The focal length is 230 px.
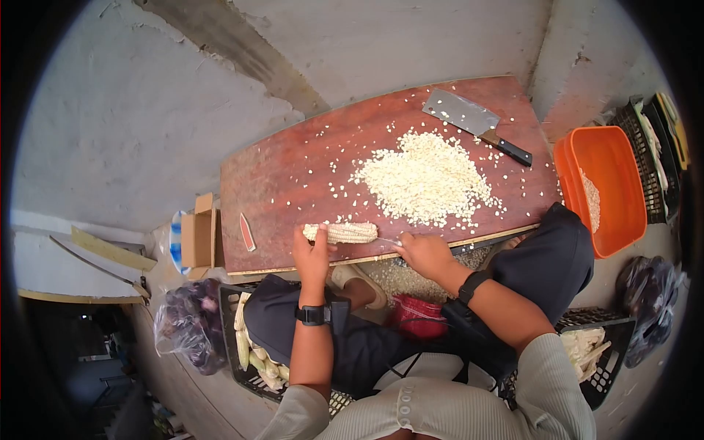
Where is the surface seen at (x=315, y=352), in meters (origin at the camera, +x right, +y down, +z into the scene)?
(-0.066, 0.233, 0.349)

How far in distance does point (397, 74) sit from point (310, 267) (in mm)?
495

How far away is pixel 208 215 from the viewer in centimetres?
85.3

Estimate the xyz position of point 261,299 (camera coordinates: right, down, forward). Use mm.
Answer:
(-181, 156, 403)

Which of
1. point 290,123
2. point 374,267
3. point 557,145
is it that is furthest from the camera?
point 374,267

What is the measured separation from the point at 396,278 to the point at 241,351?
2.201 feet

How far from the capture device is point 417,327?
533mm

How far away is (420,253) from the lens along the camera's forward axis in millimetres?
390

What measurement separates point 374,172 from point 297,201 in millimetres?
210

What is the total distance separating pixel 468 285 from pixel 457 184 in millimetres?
219

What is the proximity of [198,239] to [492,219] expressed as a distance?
43.98 inches

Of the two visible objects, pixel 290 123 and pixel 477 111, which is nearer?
pixel 477 111

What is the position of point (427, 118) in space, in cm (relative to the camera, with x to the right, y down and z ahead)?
(18.0, -24.5, 47.3)

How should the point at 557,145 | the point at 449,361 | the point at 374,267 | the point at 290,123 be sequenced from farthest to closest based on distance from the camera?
the point at 374,267 > the point at 290,123 > the point at 557,145 > the point at 449,361

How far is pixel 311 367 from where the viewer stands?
1.100 ft

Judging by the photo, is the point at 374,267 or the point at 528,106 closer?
the point at 528,106

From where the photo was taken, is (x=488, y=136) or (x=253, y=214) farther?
(x=253, y=214)

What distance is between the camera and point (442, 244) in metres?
0.394

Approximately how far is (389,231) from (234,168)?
53.7 centimetres

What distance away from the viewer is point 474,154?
0.435m

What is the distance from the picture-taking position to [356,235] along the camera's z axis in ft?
1.444

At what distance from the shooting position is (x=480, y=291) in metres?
0.312

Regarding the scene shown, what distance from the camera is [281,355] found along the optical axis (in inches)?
16.06
